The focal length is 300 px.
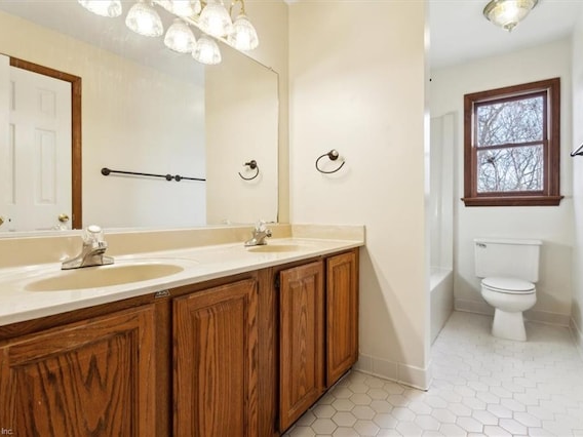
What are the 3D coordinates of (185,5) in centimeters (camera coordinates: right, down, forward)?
(-51, -104, 148)

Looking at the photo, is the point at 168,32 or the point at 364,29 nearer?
the point at 168,32

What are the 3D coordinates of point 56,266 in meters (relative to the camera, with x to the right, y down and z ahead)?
(-0.80, 0.16, 1.06)

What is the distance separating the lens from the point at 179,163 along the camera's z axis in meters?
1.52

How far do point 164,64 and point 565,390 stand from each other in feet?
8.89

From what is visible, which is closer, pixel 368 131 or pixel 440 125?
pixel 368 131

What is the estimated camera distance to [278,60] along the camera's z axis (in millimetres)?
2099

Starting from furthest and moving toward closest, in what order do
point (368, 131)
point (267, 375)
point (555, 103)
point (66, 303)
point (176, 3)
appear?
point (555, 103) → point (368, 131) → point (176, 3) → point (267, 375) → point (66, 303)

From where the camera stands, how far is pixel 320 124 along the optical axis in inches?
79.2

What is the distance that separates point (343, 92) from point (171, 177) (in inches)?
46.9

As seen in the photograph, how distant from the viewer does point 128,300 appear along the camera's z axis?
76cm

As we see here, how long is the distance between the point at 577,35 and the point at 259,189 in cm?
268

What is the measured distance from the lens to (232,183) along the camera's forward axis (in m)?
1.84

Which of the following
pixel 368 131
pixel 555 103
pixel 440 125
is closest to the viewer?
pixel 368 131

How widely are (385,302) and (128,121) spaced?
1.63 metres

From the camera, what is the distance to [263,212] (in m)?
2.01

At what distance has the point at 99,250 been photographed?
3.52 feet

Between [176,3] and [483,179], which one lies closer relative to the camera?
[176,3]

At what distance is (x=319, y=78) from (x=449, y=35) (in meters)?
1.33

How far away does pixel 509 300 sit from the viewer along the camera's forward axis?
85.6 inches

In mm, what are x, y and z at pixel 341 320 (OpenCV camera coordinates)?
(278, 565, 1634)

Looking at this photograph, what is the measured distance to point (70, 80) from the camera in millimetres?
1159

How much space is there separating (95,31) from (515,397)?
2616 mm
